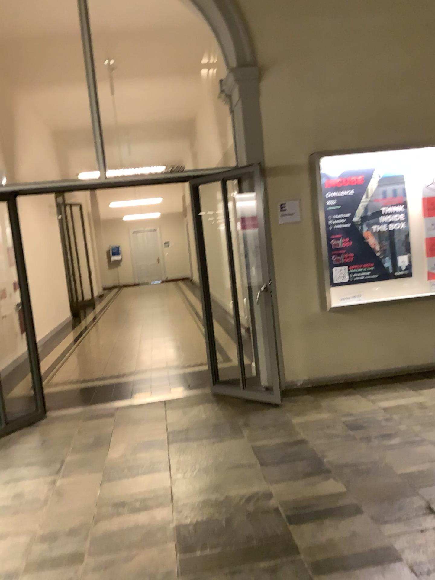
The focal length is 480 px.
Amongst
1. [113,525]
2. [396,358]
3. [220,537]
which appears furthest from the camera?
[396,358]

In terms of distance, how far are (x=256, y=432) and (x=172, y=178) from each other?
240 cm

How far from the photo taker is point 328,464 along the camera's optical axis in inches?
122

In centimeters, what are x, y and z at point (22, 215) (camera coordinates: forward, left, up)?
(465, 187, 66)

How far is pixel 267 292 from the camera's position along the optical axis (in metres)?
4.45

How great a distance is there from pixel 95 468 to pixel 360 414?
209 cm

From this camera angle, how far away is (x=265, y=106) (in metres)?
4.51

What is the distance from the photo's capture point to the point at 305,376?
4.75m

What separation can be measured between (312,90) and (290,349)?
8.08 feet

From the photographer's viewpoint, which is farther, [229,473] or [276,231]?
[276,231]

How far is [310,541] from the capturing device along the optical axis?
2359mm

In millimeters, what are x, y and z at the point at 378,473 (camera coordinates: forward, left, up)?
(2926, -981, -1151)

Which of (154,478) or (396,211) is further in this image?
(396,211)

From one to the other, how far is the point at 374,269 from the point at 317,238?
68 cm

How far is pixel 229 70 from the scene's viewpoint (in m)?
4.50

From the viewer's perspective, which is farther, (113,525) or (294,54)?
(294,54)

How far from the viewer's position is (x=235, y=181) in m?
4.32

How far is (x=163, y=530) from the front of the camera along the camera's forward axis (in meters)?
2.57

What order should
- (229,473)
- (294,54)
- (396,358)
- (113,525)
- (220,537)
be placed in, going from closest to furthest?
1. (220,537)
2. (113,525)
3. (229,473)
4. (294,54)
5. (396,358)

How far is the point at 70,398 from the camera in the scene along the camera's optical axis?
16.0 feet

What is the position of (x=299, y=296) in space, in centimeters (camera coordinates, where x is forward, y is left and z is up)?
(465, -80, -13)

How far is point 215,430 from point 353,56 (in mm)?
3629

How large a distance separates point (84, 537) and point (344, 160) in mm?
3724
